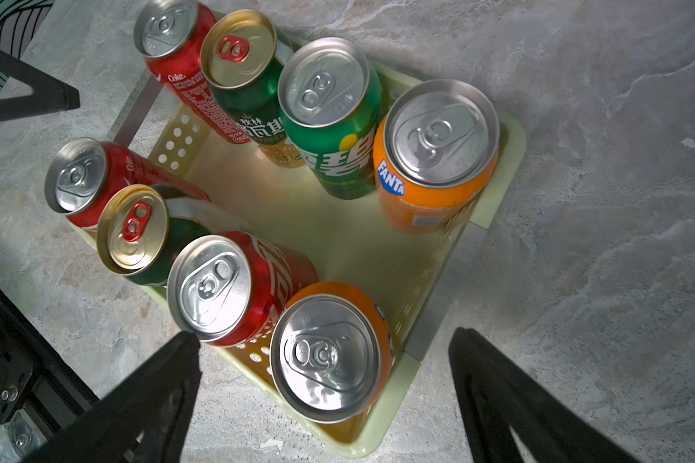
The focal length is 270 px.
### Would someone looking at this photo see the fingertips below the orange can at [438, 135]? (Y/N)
Y

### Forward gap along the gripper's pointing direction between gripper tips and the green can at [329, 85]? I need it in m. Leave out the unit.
0.113

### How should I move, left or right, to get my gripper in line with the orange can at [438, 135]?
right

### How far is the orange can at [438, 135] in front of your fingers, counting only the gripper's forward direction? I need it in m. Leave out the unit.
0.081

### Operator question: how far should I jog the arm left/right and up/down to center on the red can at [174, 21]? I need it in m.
left by 0.111, up by 0.130

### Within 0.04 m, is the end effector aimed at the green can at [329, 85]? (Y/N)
N

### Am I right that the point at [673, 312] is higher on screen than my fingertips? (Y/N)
Y

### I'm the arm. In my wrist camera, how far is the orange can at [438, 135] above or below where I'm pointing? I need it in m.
up by 0.068

